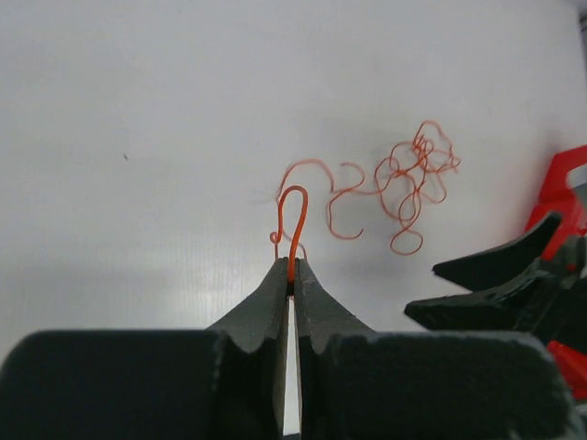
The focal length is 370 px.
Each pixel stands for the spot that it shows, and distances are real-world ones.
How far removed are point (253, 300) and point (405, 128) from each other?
1.471ft

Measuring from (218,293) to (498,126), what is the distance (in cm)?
50.4

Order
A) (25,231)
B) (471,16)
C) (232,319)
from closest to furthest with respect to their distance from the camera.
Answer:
1. (232,319)
2. (25,231)
3. (471,16)

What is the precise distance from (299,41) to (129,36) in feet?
0.627

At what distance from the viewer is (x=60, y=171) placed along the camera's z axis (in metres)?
0.319

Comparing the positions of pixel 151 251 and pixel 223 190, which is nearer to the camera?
pixel 151 251

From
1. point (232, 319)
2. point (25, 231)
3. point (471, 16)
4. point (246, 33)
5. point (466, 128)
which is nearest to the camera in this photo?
point (232, 319)

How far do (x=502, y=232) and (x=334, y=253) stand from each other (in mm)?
293

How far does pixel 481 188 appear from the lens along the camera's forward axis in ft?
1.753

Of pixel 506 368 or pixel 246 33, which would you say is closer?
pixel 506 368

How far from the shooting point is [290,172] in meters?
0.410

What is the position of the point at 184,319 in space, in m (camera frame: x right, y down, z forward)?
(-0.102, 0.094, 0.342)

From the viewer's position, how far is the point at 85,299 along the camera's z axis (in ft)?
1.023

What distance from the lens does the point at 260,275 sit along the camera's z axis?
377 mm

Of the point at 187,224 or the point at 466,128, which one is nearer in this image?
the point at 187,224

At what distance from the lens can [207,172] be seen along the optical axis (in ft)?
1.220

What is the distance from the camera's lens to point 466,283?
35.5cm

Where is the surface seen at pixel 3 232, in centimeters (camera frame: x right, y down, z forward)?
(-23.7, 1.0, 29.6)

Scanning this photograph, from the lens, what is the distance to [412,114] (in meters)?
0.501

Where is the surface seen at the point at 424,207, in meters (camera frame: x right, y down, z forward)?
(0.174, -0.016, 0.483)

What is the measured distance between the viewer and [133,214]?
0.338 metres

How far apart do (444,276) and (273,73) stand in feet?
0.959

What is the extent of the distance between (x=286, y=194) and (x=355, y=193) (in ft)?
0.306
